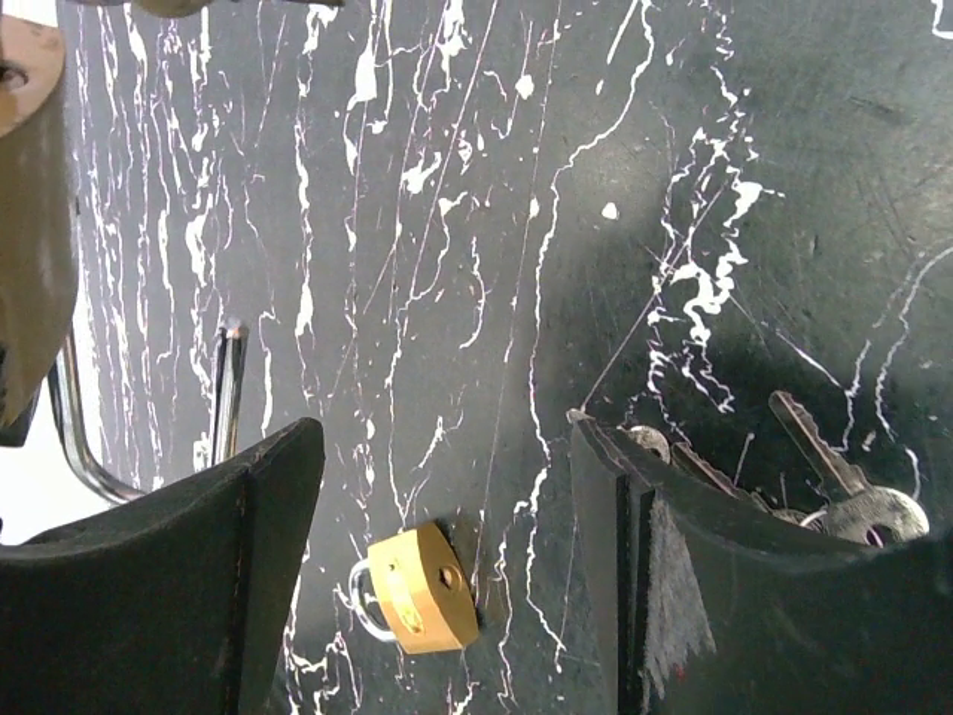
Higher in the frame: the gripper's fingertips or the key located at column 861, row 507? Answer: The gripper's fingertips.
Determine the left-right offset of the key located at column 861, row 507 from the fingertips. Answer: 4 inches to the right.
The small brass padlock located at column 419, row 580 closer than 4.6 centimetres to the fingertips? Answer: No.
